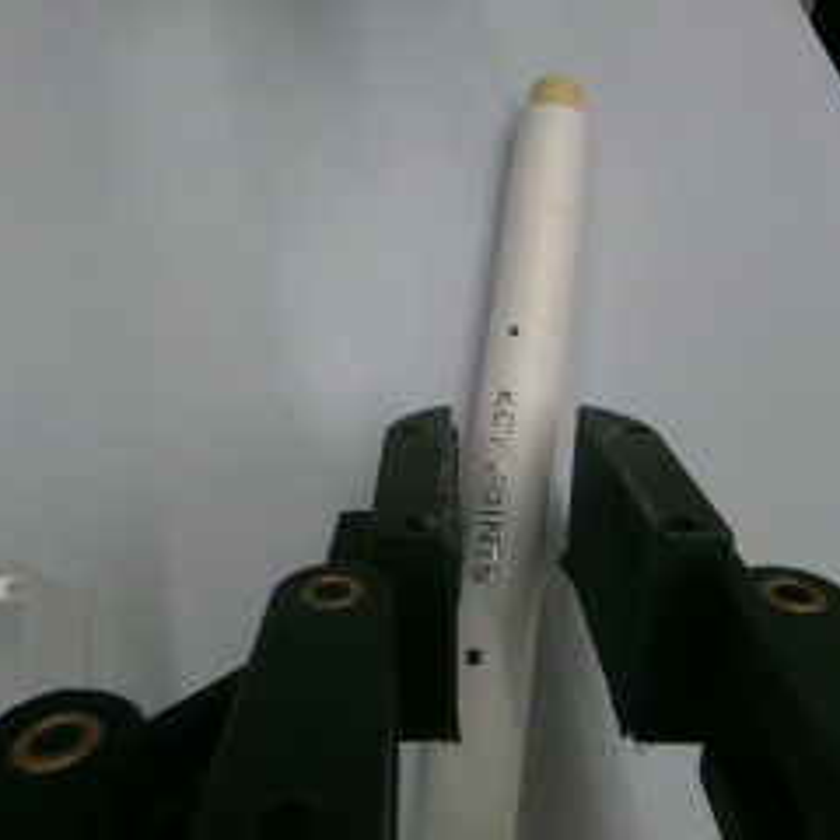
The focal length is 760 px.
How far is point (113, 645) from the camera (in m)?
0.11
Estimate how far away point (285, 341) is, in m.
0.12
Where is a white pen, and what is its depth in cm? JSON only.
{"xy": [470, 771], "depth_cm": 8.5}
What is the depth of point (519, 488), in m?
0.10
